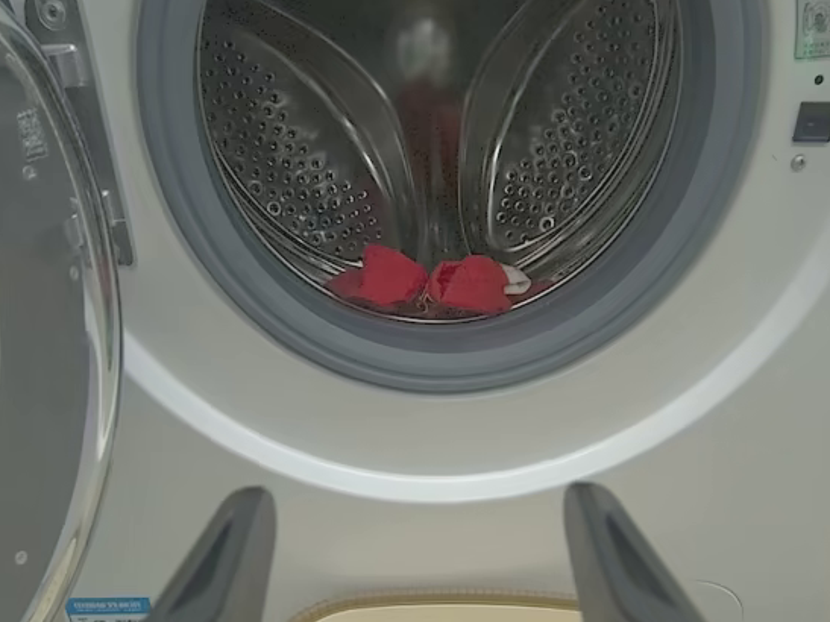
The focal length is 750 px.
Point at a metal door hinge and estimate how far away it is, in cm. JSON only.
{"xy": [50, 14], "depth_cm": 34.2}
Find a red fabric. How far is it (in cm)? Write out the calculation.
Location: (469, 282)
Edges: (427, 284), (506, 284)
Size in pixels = 506 - 427 = 79 px
Physical size: about 5.1 cm
Distance = focal length * physical size / size in pixels = 750 * 5.1 / 79 = 48.4 cm
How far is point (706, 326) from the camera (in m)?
0.431
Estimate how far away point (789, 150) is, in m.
0.383
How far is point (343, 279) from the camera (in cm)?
47.6
